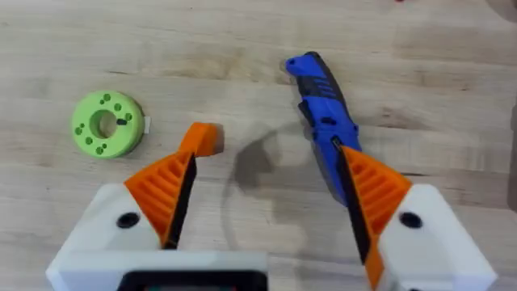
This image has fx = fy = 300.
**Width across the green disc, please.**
0.092 m

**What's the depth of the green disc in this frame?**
0.384 m

